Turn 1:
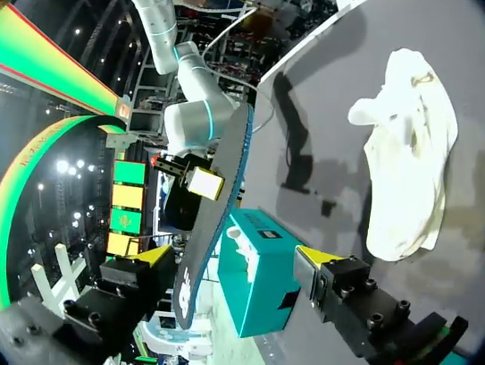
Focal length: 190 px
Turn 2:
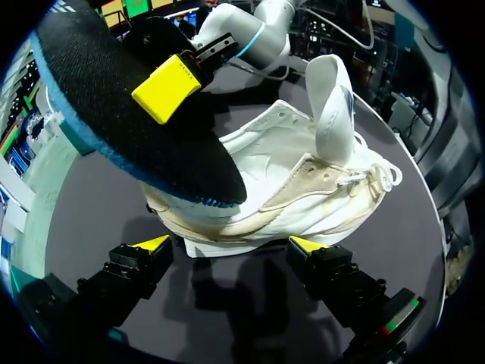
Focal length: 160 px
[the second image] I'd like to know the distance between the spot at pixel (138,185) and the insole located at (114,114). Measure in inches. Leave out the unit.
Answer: 9.1
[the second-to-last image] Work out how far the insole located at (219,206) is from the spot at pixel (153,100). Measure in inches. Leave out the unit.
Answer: 92.1
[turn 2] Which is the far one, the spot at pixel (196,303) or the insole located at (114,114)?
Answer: spot at pixel (196,303)
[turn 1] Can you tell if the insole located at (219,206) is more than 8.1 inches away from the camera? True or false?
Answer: false
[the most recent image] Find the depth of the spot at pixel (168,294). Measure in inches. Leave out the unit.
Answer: 5.5
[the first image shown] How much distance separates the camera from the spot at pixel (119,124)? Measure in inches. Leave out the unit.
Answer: 189.6
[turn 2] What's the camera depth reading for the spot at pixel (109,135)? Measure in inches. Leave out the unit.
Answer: 1.3
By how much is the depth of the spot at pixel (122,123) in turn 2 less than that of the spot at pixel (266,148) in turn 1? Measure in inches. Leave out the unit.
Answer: 28.0
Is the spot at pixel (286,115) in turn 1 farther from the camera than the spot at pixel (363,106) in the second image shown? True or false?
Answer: true
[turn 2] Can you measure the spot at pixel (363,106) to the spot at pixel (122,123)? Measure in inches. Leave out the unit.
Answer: 21.9
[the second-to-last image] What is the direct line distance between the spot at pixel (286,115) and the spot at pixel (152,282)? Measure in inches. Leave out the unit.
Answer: 25.0
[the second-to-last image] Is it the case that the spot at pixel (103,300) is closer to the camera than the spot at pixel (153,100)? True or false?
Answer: true
